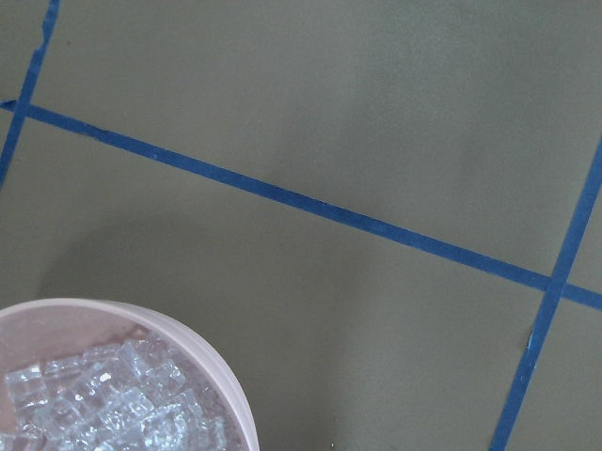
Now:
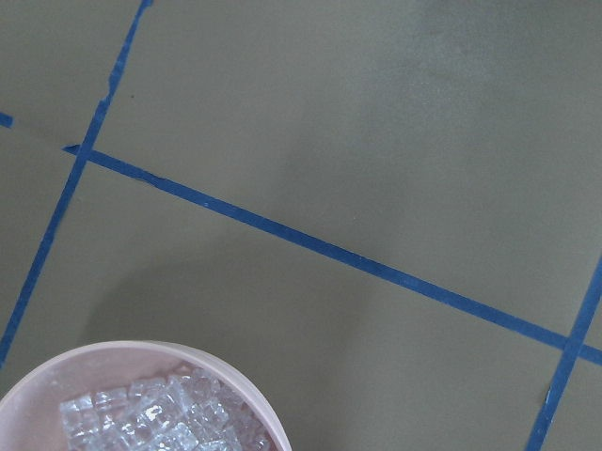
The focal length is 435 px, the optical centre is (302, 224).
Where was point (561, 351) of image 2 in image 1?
[542, 293]
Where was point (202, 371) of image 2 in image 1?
[157, 334]
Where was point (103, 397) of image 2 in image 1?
[55, 366]
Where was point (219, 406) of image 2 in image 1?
[175, 368]
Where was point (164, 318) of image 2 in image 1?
[117, 280]
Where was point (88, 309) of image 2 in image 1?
[38, 276]
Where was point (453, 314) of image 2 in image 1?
[426, 259]
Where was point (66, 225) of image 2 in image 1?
[8, 187]
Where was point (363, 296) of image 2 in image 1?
[328, 245]
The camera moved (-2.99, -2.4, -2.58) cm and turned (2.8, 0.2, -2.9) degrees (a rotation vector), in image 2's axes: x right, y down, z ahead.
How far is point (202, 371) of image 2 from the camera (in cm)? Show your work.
In image 1: (157, 334)
Lens distortion: small
Corrected for the turn = (157, 334) rotated by (-2.8, -0.2, 2.9) degrees = (147, 349)
Shift in x = 147 - 202 = -55 px
Pixels from centre = 147 - 302 = -155 px
Depth = (focal length * move right - pixels from centre * move ahead) / shift = (435 * (-2.99) - (-155) * (-2.58)) / (-55) = (-1300.65 - 399.9) / (-55) = -1700.55 / (-55) = 30.9 cm
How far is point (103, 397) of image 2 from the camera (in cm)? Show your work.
In image 1: (55, 366)
Lens distortion: small
Corrected for the turn = (55, 366) rotated by (-2.8, -0.2, 2.9) degrees = (41, 377)
Shift in x = 41 - 103 = -62 px
Pixels from centre = 41 - 302 = -261 px
Depth = (focal length * move right - pixels from centre * move ahead) / shift = (435 * (-2.99) - (-261) * (-2.58)) / (-62) = (-1300.65 - 673.38) / (-62) = -1974.03 / (-62) = 31.8 cm
